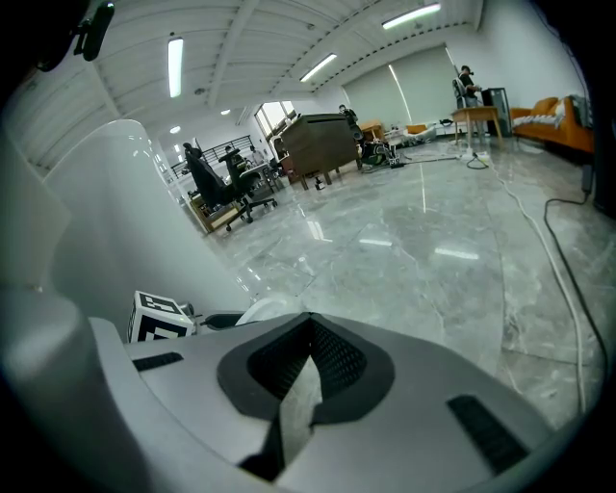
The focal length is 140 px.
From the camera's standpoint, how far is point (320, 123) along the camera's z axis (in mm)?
1256

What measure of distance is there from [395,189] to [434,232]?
459 mm

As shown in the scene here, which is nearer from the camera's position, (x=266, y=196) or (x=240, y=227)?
(x=240, y=227)

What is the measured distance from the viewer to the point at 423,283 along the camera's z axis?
0.233 m

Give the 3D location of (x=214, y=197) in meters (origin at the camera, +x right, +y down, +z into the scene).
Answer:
(-0.963, -0.459, 1.275)

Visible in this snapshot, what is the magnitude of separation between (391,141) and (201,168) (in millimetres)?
4555

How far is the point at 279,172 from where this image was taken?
4446 millimetres

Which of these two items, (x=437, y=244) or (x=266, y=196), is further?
(x=266, y=196)

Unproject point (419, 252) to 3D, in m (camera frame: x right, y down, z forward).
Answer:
(0.258, 0.022, 0.297)

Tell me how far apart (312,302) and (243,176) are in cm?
148.5

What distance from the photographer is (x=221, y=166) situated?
707.4 cm

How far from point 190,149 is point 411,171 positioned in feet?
6.765

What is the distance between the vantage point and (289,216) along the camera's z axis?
3.344 feet

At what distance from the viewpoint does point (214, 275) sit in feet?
1.032

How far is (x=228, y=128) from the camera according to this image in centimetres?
662.5

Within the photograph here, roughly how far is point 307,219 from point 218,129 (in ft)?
32.825

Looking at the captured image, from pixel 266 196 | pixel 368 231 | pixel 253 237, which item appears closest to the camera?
pixel 368 231

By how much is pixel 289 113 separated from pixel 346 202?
756.0 cm

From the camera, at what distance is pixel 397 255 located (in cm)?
32.1

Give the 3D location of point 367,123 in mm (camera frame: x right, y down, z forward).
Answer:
(1809, -3792, 3660)

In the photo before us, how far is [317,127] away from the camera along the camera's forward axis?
1.240m

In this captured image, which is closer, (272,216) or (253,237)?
(253,237)

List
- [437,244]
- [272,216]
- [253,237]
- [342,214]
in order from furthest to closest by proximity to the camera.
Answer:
[272,216] → [253,237] → [342,214] → [437,244]
